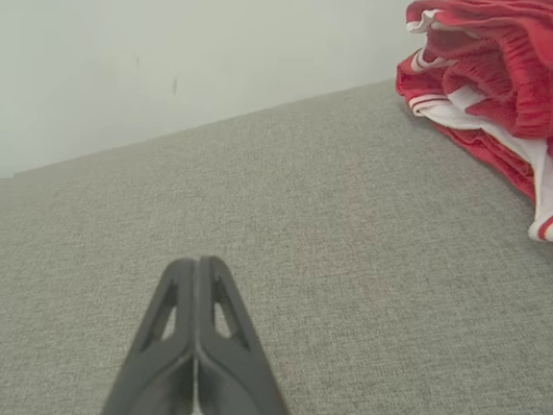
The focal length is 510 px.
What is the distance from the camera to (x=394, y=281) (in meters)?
0.229

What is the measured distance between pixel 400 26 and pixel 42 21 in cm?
39.1

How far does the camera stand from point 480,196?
268 mm

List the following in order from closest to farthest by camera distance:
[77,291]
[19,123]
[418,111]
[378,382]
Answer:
[378,382] < [77,291] < [418,111] < [19,123]

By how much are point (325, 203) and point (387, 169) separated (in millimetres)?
46

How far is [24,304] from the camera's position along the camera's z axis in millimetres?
261

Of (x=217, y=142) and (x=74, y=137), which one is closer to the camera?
(x=217, y=142)

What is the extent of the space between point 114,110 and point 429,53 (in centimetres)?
39.6

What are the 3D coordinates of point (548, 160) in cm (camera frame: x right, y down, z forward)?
(11.7, -2.0, 23.8)

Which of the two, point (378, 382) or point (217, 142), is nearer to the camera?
point (378, 382)

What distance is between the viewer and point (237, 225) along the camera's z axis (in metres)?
0.286

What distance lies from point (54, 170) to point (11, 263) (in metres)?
0.160

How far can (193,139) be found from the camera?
0.425 metres

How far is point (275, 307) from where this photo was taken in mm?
228

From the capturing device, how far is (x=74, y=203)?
0.357 metres

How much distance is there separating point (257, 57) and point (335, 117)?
23.2 centimetres

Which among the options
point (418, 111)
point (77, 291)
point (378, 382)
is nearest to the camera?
point (378, 382)

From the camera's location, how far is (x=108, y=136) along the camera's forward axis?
623 mm

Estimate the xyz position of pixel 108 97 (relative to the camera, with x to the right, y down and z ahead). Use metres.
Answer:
(-0.201, -0.131, 0.601)

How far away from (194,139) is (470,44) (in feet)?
0.705

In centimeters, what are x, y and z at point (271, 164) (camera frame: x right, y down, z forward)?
(-0.5, -2.8, 34.2)

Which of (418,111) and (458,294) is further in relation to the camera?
(418,111)

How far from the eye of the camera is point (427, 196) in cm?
27.6
